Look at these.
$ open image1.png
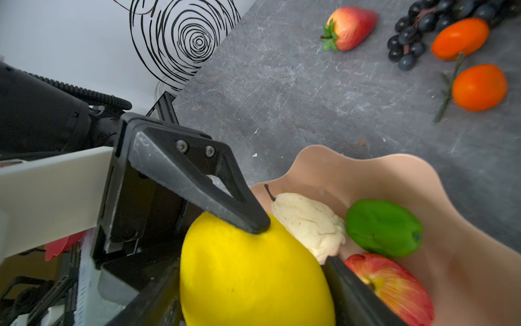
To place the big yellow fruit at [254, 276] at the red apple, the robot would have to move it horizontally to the right in the image.
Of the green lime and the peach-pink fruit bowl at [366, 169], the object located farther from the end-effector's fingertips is the peach-pink fruit bowl.
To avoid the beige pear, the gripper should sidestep left.
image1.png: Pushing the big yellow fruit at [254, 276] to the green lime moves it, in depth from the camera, farther
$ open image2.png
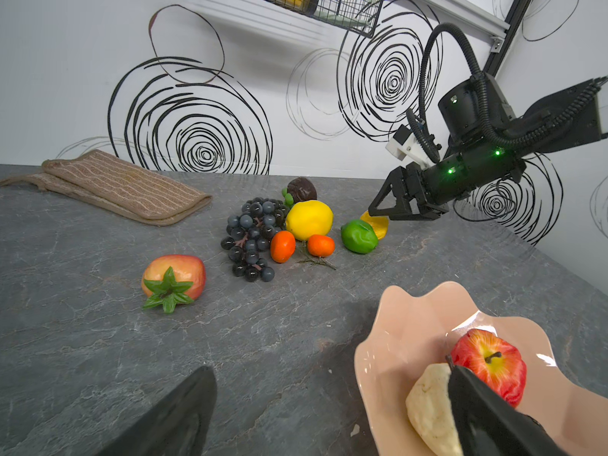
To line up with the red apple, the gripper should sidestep right.
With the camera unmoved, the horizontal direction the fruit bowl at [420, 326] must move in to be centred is left.
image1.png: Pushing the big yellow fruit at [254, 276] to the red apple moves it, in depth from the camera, farther
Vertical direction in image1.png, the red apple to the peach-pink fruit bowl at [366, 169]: up.
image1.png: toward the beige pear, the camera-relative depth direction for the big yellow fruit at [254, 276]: farther
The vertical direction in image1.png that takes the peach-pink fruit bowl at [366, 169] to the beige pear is down.
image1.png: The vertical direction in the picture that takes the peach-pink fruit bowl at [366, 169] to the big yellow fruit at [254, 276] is down.
